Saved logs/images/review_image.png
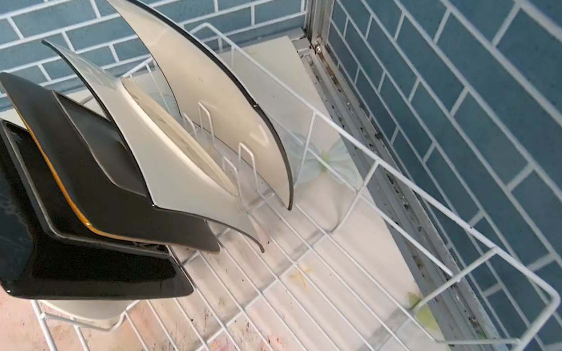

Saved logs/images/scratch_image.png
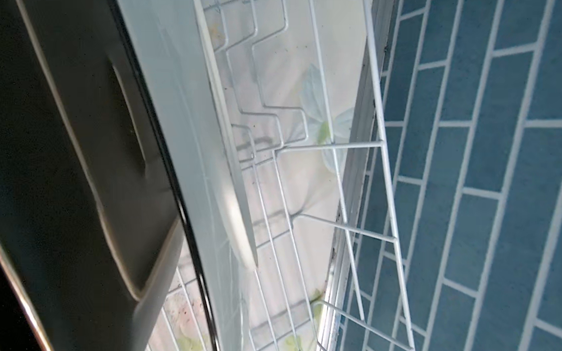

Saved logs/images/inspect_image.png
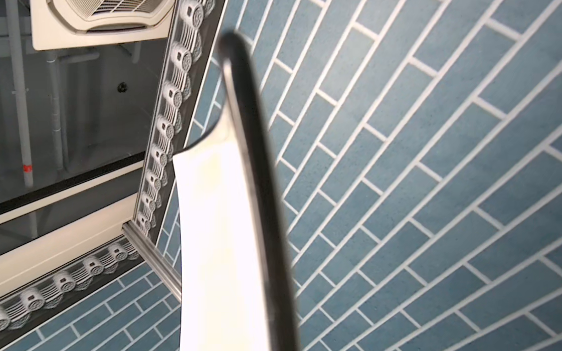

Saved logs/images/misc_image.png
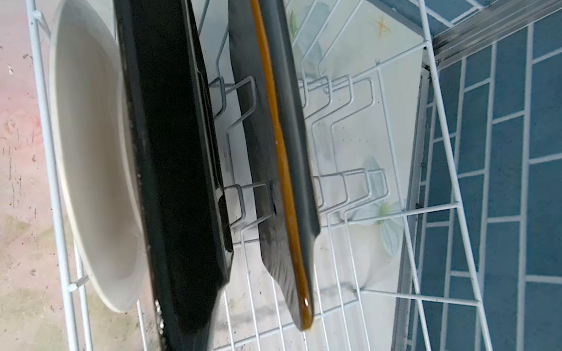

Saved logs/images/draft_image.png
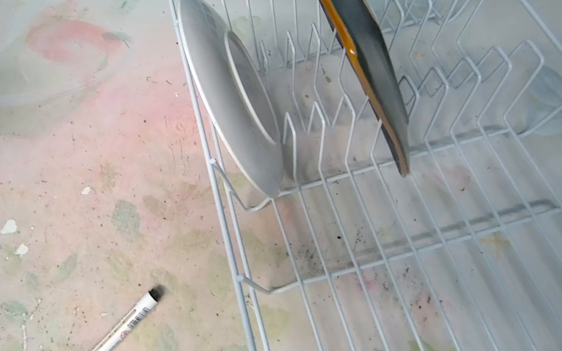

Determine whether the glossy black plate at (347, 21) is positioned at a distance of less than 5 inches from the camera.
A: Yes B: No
B
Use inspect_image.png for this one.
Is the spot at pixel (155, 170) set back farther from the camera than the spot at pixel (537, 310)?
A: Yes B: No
A
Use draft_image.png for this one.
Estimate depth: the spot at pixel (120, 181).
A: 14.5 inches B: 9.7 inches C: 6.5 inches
A
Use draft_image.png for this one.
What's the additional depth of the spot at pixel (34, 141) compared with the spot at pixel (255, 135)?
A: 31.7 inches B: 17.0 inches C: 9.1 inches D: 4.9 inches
D
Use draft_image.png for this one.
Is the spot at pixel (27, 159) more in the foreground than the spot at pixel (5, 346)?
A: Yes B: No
B
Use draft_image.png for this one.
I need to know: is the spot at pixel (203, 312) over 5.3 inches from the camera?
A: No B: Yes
B
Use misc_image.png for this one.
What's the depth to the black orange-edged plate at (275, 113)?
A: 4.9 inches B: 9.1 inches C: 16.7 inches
A
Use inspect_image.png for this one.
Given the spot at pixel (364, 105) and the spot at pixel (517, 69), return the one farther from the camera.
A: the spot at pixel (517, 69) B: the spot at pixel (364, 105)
B
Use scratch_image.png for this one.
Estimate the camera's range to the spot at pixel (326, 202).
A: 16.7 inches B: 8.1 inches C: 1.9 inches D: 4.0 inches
A
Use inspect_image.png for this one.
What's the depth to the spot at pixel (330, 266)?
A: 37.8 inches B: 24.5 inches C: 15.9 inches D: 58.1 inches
B
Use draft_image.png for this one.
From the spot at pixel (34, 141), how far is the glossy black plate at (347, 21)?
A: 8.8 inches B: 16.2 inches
B
